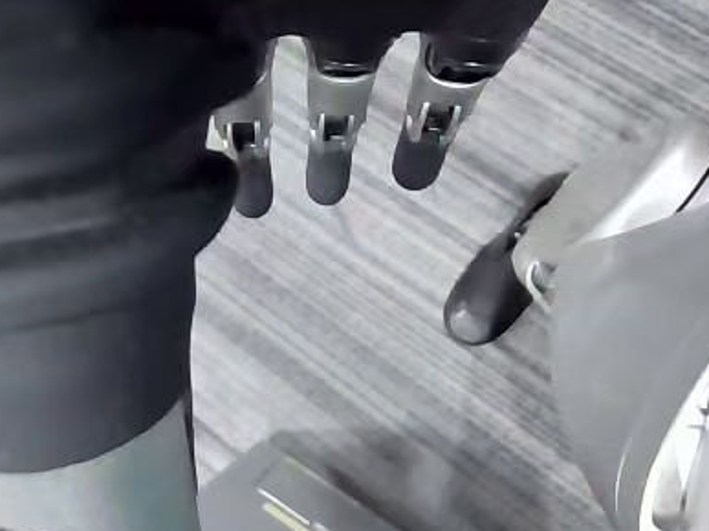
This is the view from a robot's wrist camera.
- d(the point at 524,405, the point at 244,59) (centimetres): 56.8
- range to the point at 587,132 (centimetres): 56.5
- the point at 687,65 distance from lens (centimetres): 55.0
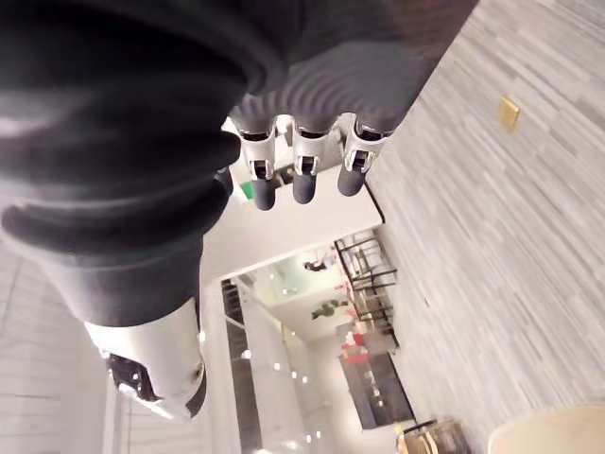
- d(the point at 472,70, the point at 181,386) (centimetres): 149.6
- range to the point at 154,261 (centimetres): 7.5
- the point at 500,108 distance from lens (centimetres): 108.7
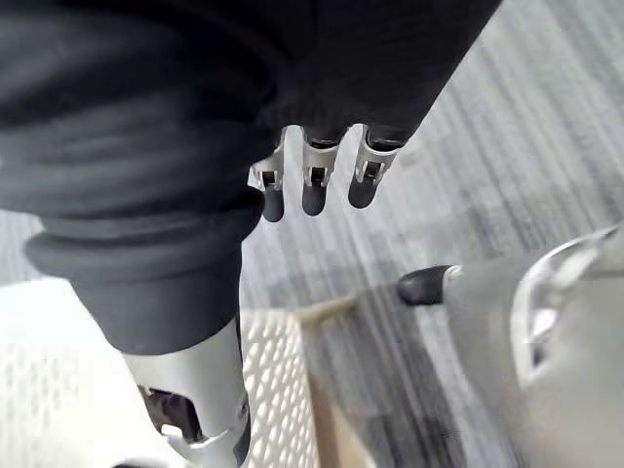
- d(the point at 595,129, the point at 355,233) (centimetres): 43.7
- range to the point at 188,141 (centimetres): 4.6
- the point at 563,230 distance from lens (centimetres): 49.0
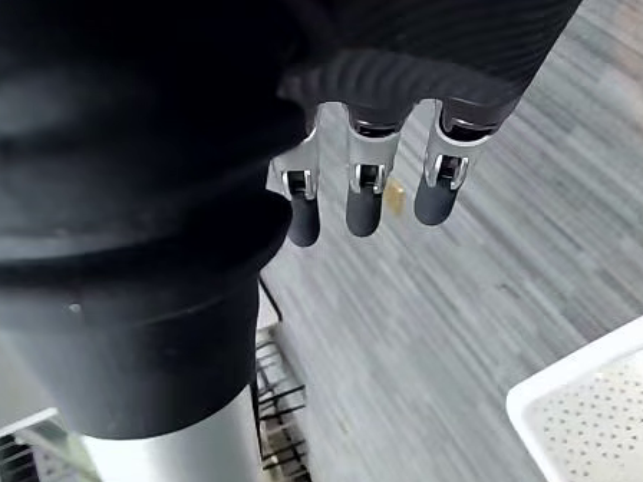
- d(the point at 464,251, the point at 472,93) (centimetres): 113.9
- range to the point at 464,251 (centimetres): 116.0
- the point at 602,309 distance from lens (centimetres): 81.6
